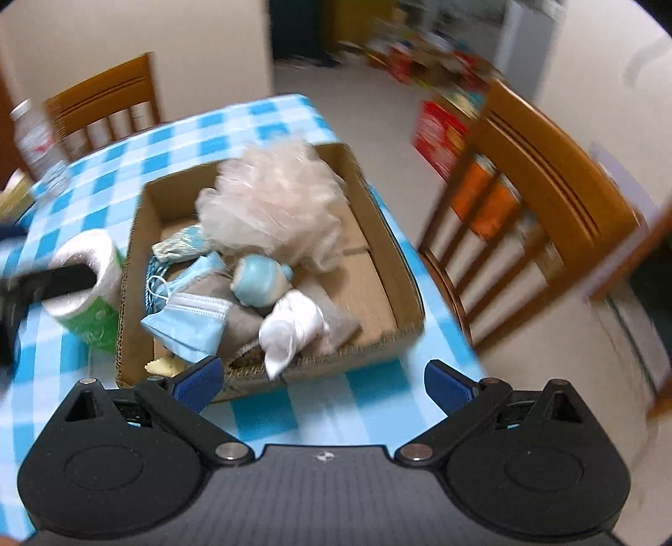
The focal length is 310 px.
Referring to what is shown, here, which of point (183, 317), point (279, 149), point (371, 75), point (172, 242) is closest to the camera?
point (183, 317)

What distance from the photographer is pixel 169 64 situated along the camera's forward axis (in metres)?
1.385

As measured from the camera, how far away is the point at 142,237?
0.959 feet

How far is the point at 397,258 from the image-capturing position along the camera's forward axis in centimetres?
26.5

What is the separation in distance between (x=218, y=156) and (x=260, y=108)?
0.184 metres

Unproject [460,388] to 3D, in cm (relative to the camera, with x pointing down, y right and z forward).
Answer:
(3.7, 5.0, 10.5)

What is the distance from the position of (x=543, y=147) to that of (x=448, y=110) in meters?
1.323

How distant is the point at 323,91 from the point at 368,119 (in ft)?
1.961

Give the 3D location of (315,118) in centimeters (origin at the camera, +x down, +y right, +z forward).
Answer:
(-31.8, -1.9, 52.6)

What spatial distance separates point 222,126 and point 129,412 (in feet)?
1.886

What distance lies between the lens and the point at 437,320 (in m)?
0.308

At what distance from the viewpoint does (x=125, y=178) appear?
0.444m

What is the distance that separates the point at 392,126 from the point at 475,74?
150.8cm

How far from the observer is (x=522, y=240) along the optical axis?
53.30 inches

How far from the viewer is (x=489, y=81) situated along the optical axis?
94.89 inches

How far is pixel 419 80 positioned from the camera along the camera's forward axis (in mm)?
2360

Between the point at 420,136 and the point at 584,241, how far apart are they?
1.547 m

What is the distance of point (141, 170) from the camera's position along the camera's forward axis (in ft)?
1.485

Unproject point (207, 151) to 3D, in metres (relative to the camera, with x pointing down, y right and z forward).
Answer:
(-0.233, -0.201, 0.471)

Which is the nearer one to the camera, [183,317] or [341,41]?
[183,317]

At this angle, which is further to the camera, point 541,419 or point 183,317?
point 183,317

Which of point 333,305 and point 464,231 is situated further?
point 464,231

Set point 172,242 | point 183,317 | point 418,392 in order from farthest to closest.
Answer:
point 172,242 > point 418,392 > point 183,317
